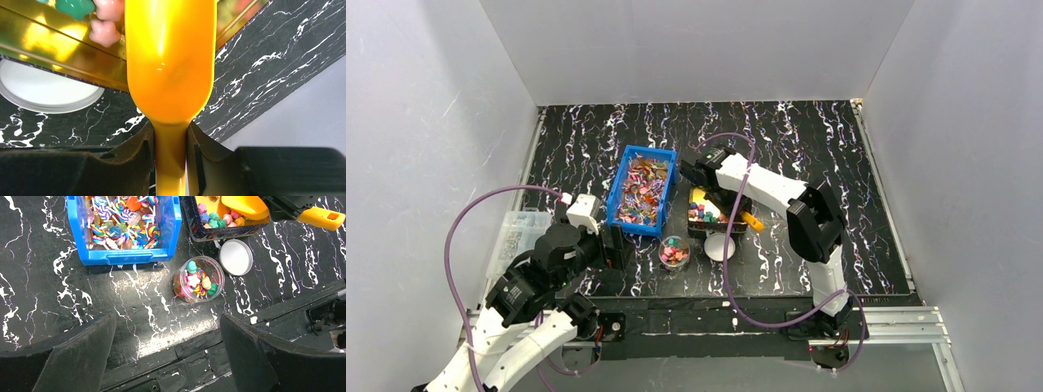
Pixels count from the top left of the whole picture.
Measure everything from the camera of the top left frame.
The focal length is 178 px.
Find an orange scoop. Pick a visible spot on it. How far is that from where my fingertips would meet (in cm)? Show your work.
Where the fingertips would meet: pixel (171, 122), depth ≈ 14.9 cm
Orange scoop: pixel (171, 61), depth ≈ 12.8 cm
Ahead = object depth - fingertip depth = 12.8 - 14.9 = -2.1 cm
Right of the fingertips ≈ 0.0 cm
Down from the fingertips ≈ -4.7 cm
Total distance = sqrt(ahead^2 + right^2 + down^2) = sqrt((-2.1)^2 + 0.0^2 + (-4.7)^2) = 5.1 cm
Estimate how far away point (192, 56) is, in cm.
12.6
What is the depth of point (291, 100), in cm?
47.9
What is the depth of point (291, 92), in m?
0.457
